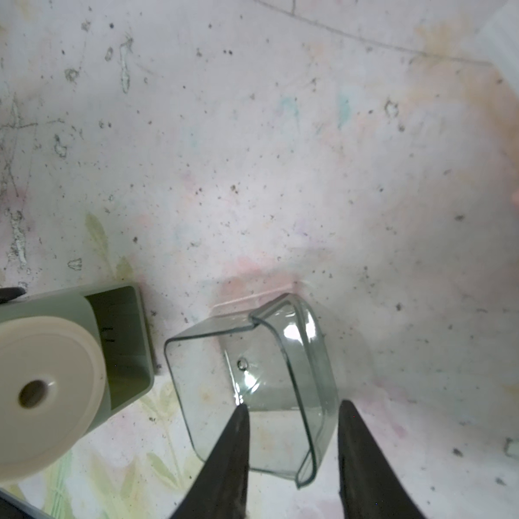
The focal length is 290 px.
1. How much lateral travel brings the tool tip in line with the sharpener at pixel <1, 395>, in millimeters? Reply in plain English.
Laterally, the sharpener at pixel <1, 395> lies away from the gripper tips by 100mm left.
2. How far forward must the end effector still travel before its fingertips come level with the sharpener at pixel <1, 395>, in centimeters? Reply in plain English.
To be level with the sharpener at pixel <1, 395>, the gripper must still advance 0.5cm.
